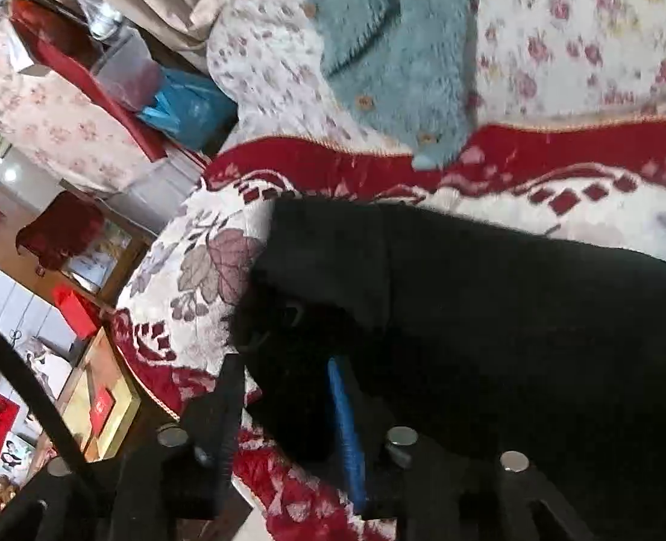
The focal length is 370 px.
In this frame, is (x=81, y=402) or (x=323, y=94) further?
(x=81, y=402)

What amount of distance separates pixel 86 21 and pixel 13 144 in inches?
32.63

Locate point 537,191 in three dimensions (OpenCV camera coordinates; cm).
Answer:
(19.6, -7.3, 30.8)

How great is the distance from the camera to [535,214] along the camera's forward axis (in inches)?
11.46

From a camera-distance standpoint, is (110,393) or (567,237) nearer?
(567,237)

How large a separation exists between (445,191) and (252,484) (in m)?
0.365

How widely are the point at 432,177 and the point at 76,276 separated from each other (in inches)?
56.05

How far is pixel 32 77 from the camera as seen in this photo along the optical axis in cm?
95.4

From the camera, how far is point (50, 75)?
3.195ft

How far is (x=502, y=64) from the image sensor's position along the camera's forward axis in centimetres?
35.3

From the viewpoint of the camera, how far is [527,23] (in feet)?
0.996

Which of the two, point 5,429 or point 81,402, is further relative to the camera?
point 5,429

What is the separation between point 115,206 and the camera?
1433 mm

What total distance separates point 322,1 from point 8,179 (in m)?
1.855

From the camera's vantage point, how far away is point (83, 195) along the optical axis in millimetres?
1250

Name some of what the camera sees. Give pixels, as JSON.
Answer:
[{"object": "black folded pants", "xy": [547, 344]}]

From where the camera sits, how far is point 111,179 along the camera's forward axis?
135.5 cm

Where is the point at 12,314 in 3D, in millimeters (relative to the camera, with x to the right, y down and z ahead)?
(-1661, 235, 1402)
